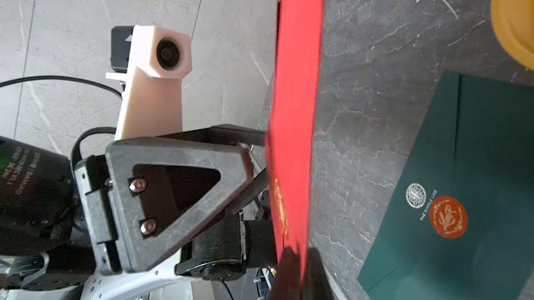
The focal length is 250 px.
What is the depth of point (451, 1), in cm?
23.9
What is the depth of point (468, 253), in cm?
19.0
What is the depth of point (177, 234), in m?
0.126
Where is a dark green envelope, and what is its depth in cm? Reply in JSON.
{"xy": [508, 143], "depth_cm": 18.2}
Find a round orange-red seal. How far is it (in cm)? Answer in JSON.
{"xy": [448, 213], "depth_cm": 20.7}
